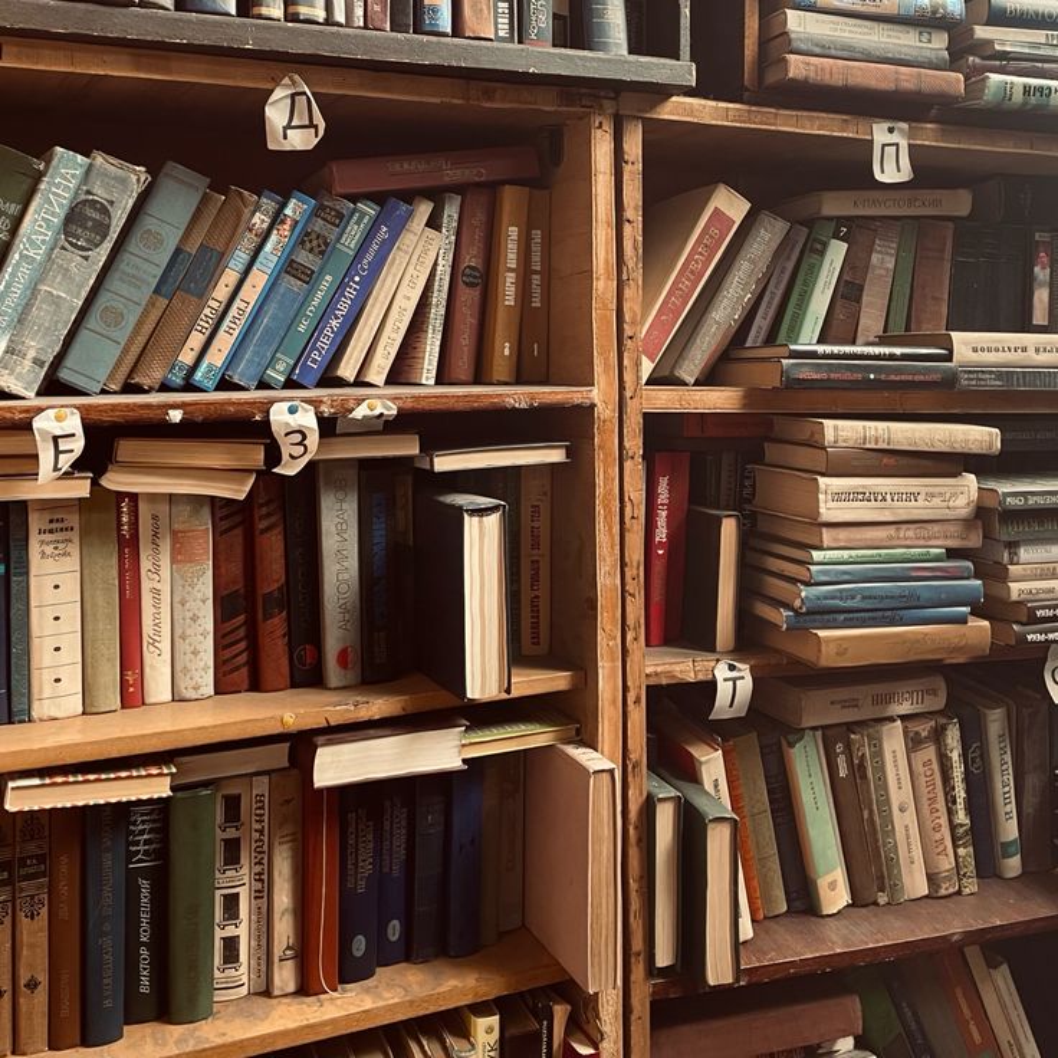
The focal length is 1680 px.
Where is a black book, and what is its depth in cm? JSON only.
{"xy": [102, 923], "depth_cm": 139.5}
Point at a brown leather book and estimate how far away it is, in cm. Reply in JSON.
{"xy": [65, 929], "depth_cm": 138.5}
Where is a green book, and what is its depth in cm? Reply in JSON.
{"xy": [191, 904], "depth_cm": 141.3}
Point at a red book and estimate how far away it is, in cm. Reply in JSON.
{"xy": [318, 879], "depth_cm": 146.4}
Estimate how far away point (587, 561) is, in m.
1.505
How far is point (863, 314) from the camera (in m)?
1.681
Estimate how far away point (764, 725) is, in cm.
167.5
